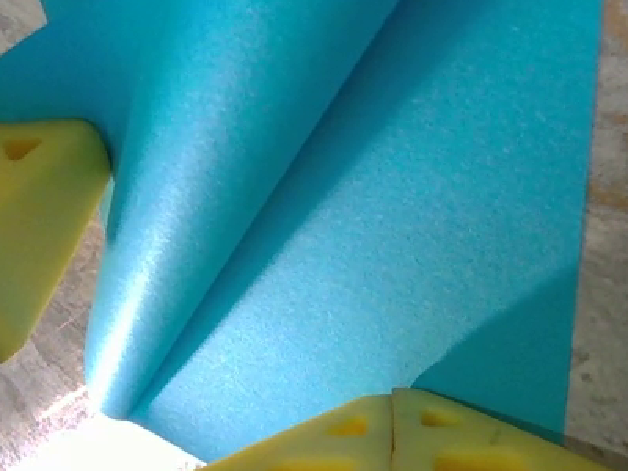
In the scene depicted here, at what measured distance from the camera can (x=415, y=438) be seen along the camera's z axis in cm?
7.6

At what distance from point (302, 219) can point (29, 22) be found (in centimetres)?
7.3

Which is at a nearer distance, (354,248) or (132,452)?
(354,248)

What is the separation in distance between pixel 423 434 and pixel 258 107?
0.046 m

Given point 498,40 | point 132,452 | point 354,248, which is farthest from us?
point 132,452

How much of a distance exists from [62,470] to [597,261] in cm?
20.2

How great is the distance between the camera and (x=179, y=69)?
82mm

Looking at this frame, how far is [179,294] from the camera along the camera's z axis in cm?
11.1

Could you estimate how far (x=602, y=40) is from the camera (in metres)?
0.055

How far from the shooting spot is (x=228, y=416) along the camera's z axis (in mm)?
127

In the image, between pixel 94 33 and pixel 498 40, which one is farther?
pixel 94 33

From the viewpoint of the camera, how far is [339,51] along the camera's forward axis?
0.071 m

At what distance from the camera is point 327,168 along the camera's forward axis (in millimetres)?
83

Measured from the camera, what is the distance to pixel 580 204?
0.207 feet

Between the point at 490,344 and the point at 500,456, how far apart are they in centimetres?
1.4

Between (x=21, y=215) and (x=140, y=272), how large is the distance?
2.1cm

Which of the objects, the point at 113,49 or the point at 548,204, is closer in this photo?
the point at 548,204

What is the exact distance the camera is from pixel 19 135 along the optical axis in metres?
0.103

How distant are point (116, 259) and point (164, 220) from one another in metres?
0.021

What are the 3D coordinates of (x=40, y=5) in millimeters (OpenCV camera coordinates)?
(-51, -43, 118)

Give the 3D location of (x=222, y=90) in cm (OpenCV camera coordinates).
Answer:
(-1.1, -1.8, 7.8)

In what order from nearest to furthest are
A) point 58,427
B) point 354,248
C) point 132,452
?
point 354,248 → point 132,452 → point 58,427

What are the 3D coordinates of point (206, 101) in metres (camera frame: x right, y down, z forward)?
(-0.014, -0.017, 0.081)
